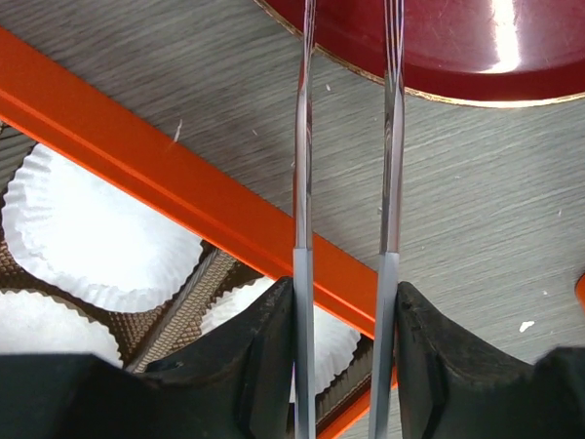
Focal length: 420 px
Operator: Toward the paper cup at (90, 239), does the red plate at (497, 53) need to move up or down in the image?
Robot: Down.
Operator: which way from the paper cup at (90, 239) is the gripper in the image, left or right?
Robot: Right.
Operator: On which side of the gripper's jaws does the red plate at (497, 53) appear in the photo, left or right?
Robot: Right.
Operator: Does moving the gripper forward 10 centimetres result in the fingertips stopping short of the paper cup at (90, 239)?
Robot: No.
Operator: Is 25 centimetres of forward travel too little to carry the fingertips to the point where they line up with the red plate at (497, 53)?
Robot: No.
